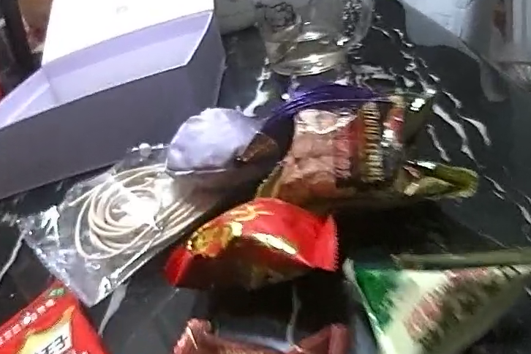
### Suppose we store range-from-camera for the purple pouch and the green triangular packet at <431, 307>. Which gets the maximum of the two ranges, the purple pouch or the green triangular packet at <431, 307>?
the purple pouch

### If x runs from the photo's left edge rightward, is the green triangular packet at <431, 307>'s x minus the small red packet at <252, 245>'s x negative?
no

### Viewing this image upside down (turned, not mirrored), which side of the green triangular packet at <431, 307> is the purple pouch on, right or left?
right

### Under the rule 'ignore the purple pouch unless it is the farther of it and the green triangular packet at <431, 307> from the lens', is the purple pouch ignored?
no

